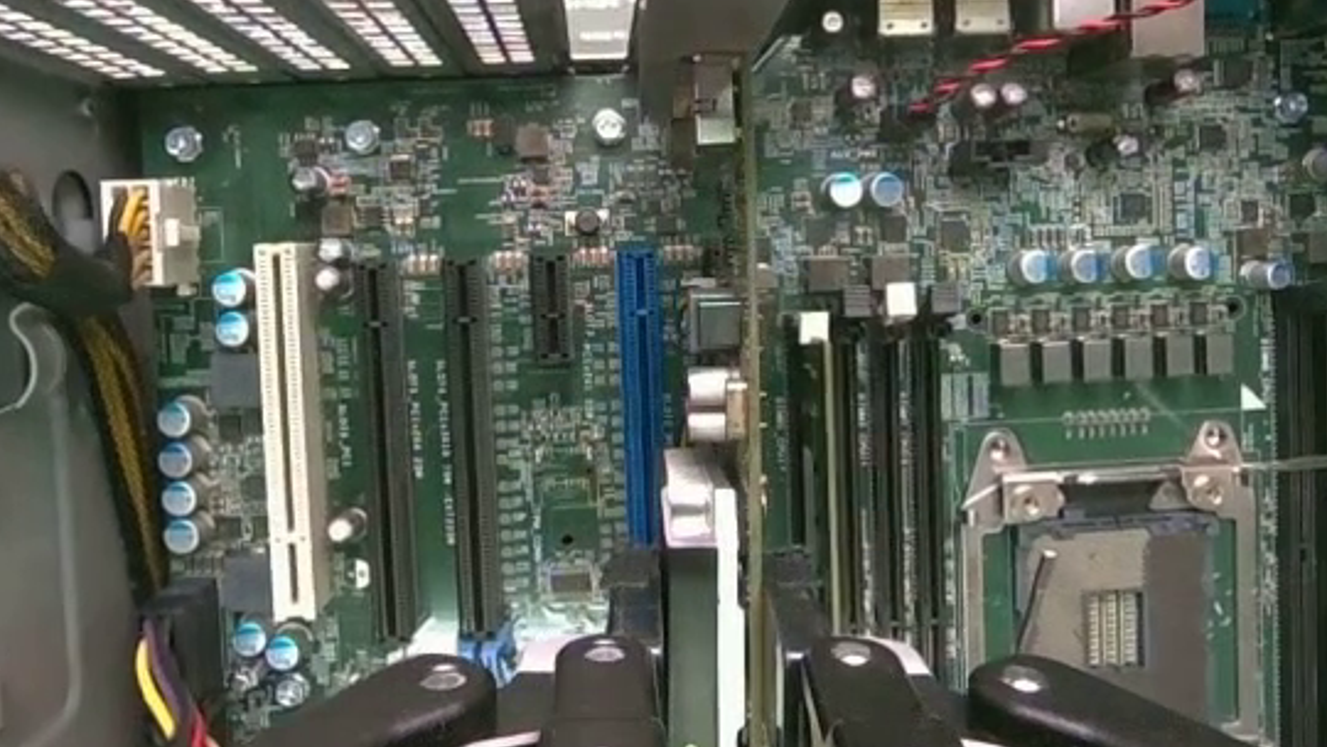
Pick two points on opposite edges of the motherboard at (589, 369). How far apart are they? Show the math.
Real size ≈ 28.1 cm
Edge pixels: (158, 365), (1293, 376)
Apparent size = √((1293 − 158)² + (376 − 365)²) = 1135 px
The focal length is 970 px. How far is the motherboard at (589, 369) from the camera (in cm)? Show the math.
Depth = focal length × real size / apparent size = 970 × 28.1 / 1135 = 24.0 cm
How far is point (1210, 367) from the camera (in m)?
0.236
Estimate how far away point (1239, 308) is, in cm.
24.4
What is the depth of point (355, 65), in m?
0.214
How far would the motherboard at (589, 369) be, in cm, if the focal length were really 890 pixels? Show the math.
Depth = focal length × real size / apparent size = 890 × 28.1 / 1135 = 22.0 cm
